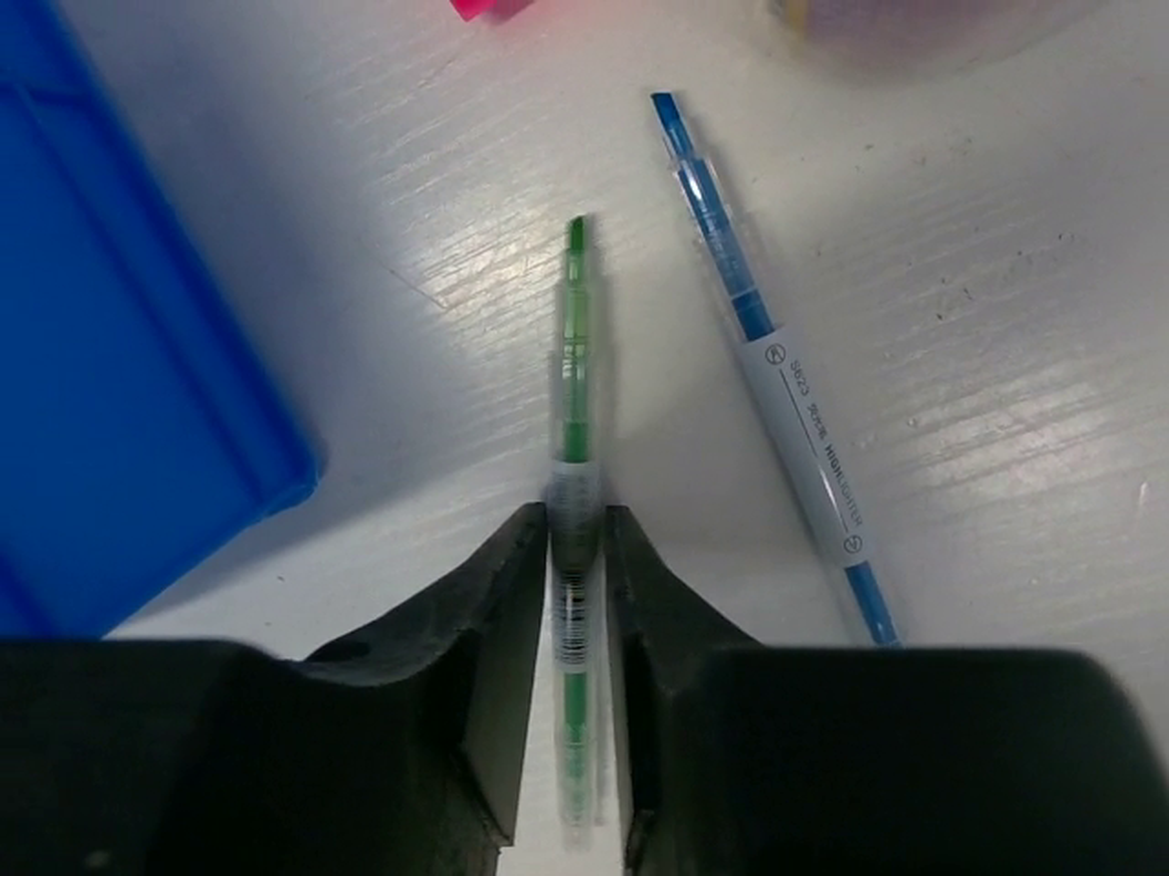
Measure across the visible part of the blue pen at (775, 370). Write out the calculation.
Actual size ~ 1.1 cm
Edges: (747, 381), (805, 359)
Apparent size = sqrt((805 - 747)**2 + (381 - 359)**2) = 62 px
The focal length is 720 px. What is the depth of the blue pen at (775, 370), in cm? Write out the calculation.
Depth = focal length * actual size / apparent size = 720 * 1.1 / 62 = 12.8 cm
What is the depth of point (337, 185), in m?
0.14
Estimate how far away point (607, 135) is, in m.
0.13
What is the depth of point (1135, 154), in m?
0.12
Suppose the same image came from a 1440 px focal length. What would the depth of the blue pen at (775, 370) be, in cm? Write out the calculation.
Depth = focal length * actual size / apparent size = 1440 * 1.1 / 62 = 25.5 cm
